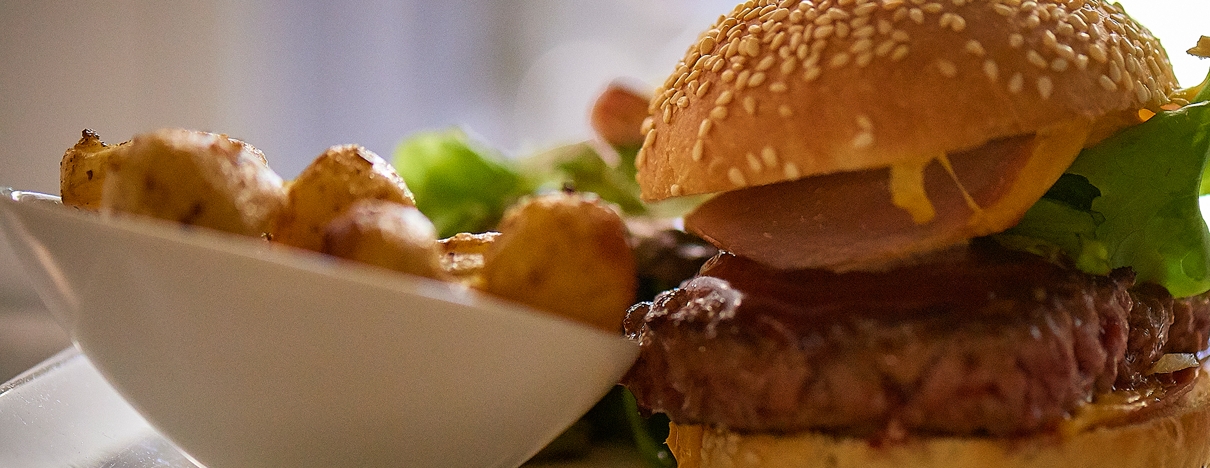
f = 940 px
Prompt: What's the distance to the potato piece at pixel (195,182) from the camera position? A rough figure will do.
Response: 198 millimeters

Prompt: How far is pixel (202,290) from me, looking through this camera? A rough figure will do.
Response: 203 millimeters

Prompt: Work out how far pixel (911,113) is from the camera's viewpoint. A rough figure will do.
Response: 245 millimeters

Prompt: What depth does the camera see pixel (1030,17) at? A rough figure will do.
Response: 254 millimeters

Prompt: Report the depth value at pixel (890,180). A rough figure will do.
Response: 266 millimeters

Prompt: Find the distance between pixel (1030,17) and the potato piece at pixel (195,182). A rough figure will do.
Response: 215 millimeters

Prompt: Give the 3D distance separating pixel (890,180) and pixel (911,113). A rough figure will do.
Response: 26 millimeters

